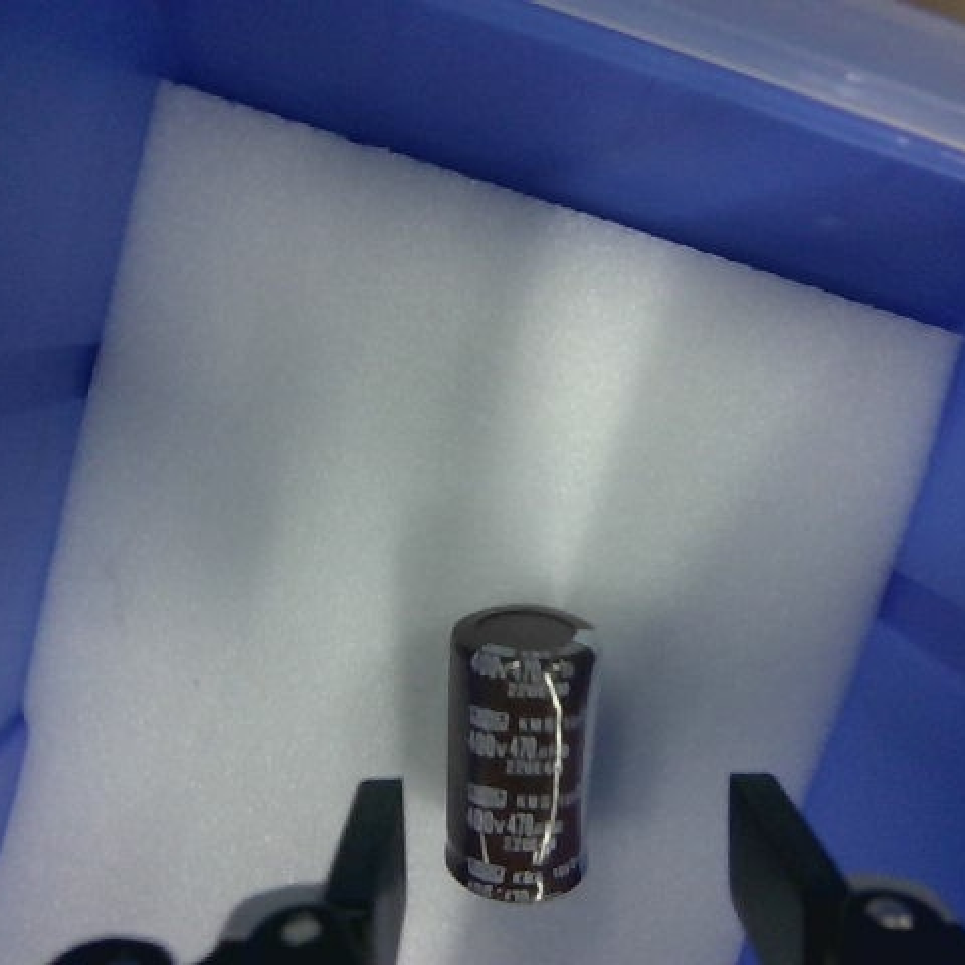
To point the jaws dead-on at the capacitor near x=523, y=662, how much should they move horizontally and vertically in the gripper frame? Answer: Slide 0.006 m left and 0.018 m up.
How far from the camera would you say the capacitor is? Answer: 0.193 m.
